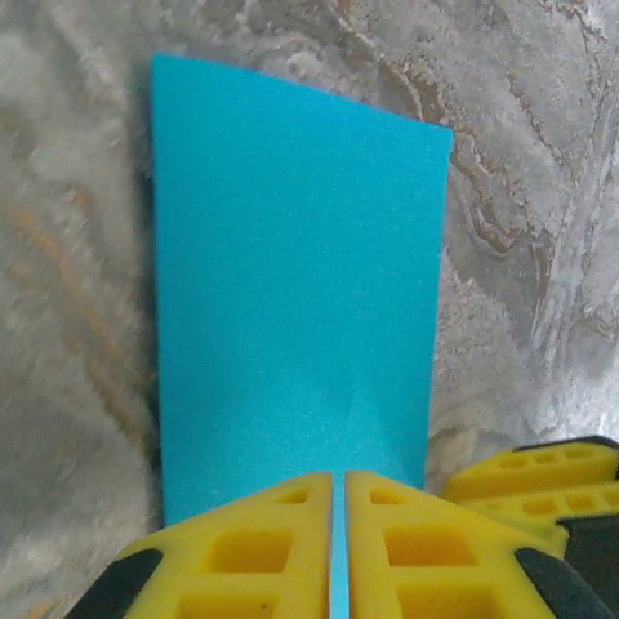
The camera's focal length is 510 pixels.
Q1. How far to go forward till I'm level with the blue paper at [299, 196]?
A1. Around 4.8 centimeters

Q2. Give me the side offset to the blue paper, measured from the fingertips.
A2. Left: 0.9 centimeters

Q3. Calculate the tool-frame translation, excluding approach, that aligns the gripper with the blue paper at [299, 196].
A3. Left: 0.9 centimeters, up: 4.5 centimeters

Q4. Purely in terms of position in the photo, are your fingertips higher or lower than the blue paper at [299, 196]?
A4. Lower

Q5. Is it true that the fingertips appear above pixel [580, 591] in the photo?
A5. Yes

